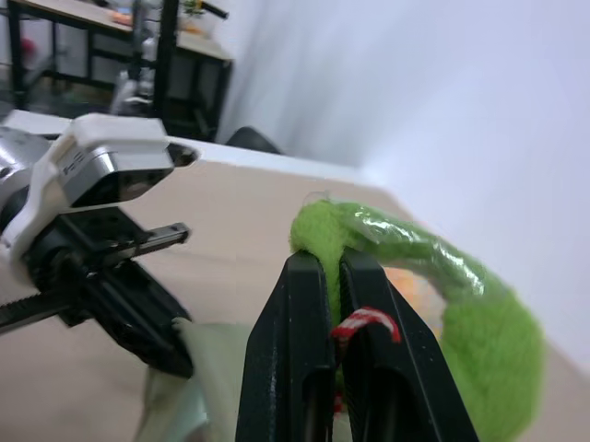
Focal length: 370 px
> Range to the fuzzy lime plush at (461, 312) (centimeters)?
Approximately 10.1 centimeters.
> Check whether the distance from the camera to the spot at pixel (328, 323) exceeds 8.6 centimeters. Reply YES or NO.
NO
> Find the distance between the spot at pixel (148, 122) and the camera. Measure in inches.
It's roughly 7.2 inches from the lens.
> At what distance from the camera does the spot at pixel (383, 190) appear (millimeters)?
Around 843 millimeters.
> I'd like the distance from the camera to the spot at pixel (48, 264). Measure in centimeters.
That's 17.8 centimeters.
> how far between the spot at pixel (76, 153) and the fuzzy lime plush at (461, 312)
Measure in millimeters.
They're about 162 millimeters apart.
